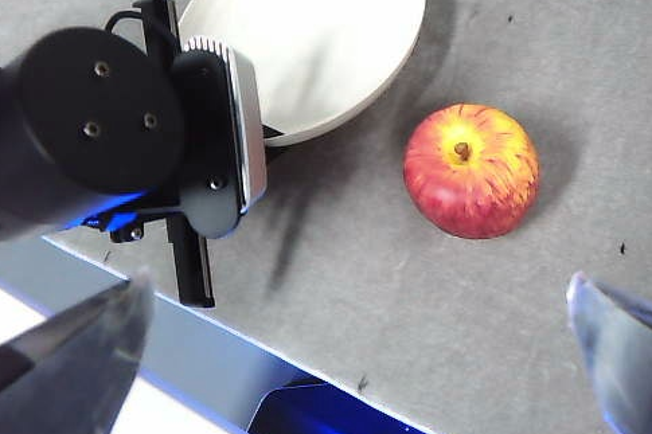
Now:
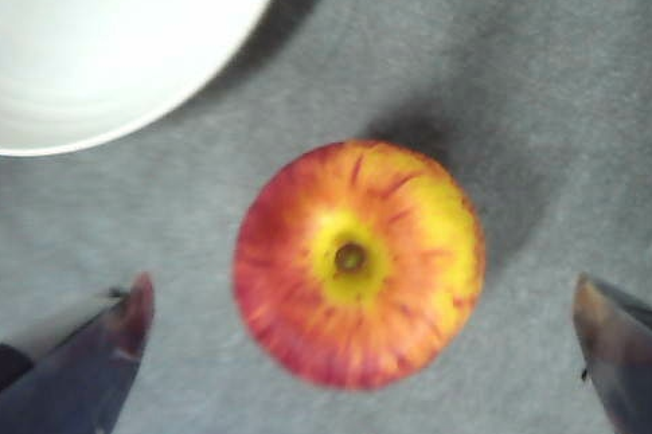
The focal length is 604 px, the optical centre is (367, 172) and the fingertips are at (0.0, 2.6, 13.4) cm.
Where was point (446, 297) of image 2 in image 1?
[511, 152]
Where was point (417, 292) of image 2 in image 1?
[496, 151]
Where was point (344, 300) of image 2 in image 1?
[461, 166]
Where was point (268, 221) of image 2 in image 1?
[419, 136]
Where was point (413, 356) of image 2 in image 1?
[498, 183]
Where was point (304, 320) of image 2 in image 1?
[442, 175]
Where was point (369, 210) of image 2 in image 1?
[469, 123]
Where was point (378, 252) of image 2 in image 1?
[476, 142]
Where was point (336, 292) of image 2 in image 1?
[456, 163]
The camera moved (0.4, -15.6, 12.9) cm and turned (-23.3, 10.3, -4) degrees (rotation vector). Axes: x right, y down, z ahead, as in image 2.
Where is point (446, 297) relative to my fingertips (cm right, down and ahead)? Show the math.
In image 1: (511, 152)
Lens distortion: small
Without the rotation = (511, 152) rotated by (23.3, -10.3, 4) degrees = (417, -101)
Disparity in y = -101 - 297 = -398 px
Pixels from centre = -101 - 172 = -273 px
Depth = (focal length × move down - pixels from centre × move ahead) / disparity = (604 × (-15.6) - (-273) × 12.9) / (-398) = (-9422.4 - (-3521.7)) / (-398) = -5900.7 / (-398) = 14.8 cm
Right of the camera = (x - centre x) × depth / focal length = (446 - 367) × 14.8 / 604 = 1.9 cm
Down from the camera = (y - centre y) × depth / focal length = (297 - 172) × 14.8 / 604 = 3.1 cm
Offset = (right, down, depth) - fingertips = (1.9, 3.1, 14.8) - (0.0, 2.6, 13.4) = (1.9, 0.5, 1.4) cm
Between the fingers? maybe
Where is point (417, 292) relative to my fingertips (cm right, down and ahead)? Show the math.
In image 1: (496, 151)
Lens distortion: small
Without the rotation = (496, 151) rotated by (23.3, -10.3, 4) degrees = (402, -104)
Disparity in y = -104 - 292 = -396 px
Pixels from centre = -104 - 172 = -276 px
Depth = (focal length × move down - pixels from centre × move ahead) / disparity = (604 × (-15.6) - (-276) × 12.9) / (-396) = (-9422.4 - (-3560.4)) / (-396) = -5862 / (-396) = 14.8 cm
Right of the camera = (x - centre x) × depth / focal length = (417 - 367) × 14.8 / 604 = 1.2 cm
Down from the camera = (y - centre y) × depth / focal length = (292 - 172) × 14.8 / 604 = 2.9 cm
Offset = (right, down, depth) - fingertips = (1.2, 2.9, 14.8) - (0.0, 2.6, 13.4) = (1.2, 0.3, 1.4) cm
Between the fingers? maybe
